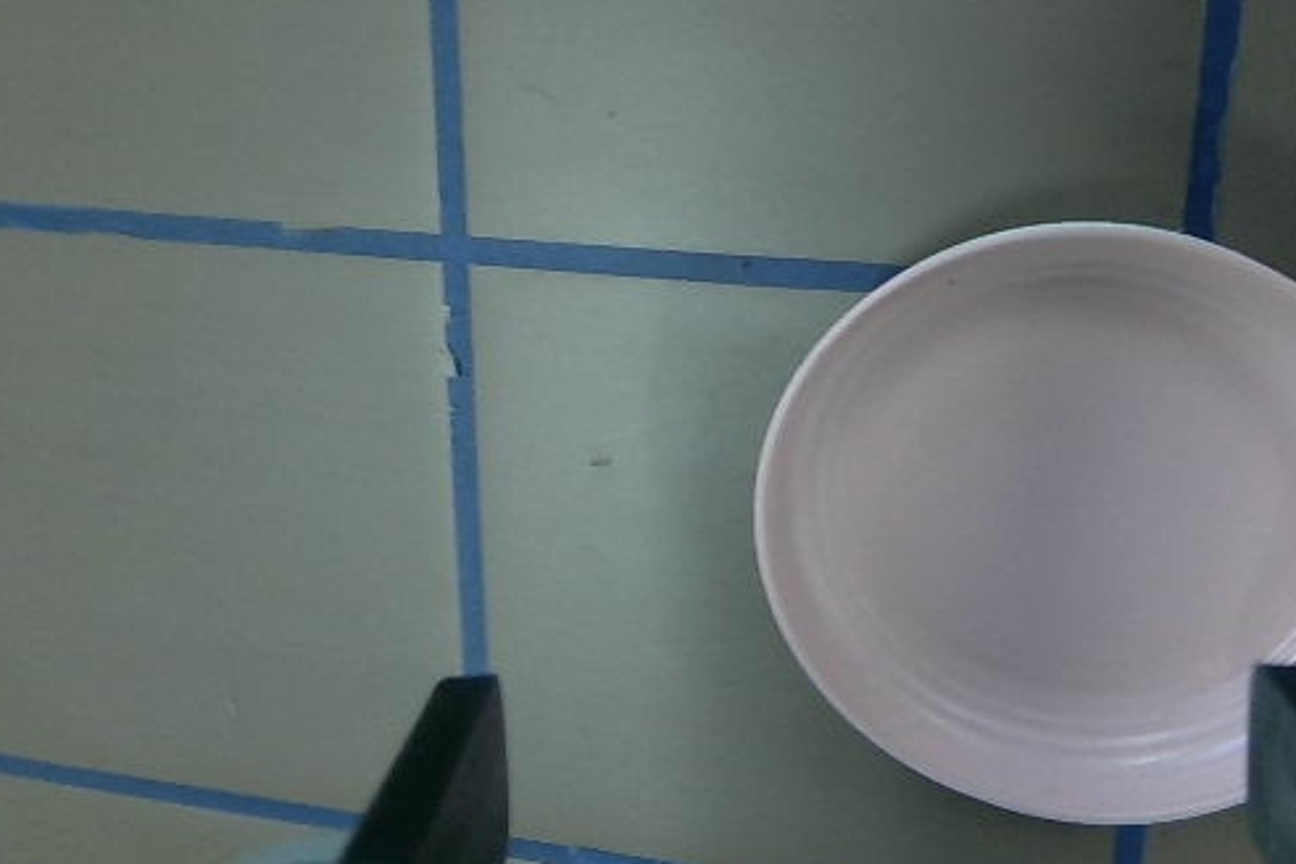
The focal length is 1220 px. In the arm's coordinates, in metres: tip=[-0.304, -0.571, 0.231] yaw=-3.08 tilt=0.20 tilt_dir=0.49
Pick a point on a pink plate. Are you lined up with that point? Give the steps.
Pink plate: pixel (1091, 467)
Going straight down, the gripper lands at: (947, 307)
Offset right in the picture ≈ 0.046 m
Offset up in the picture ≈ -0.056 m
Picture right, in the arm's axes = (cos(yaw), sin(yaw)) = (cos(-3.08), sin(-3.08)) = (-0.998, -0.062)
Picture up, in the arm's axes = (-sin(yaw), cos(yaw)) = (0.062, -0.998)
Move = offset right × picture right + offset up × picture up = 0.046 × (-0.998, -0.062) + (-0.056) × (0.062, -0.998) = (-0.049, 0.053) m
New position = tip + move = (-0.304, -0.571) + (-0.049, 0.053) = (-0.353, -0.518) m
Distance to move = √((-0.049)² + 0.053²) = 0.072 m
Lined up (within 0.02 m)? 0.072 ≥ 0.02, so no
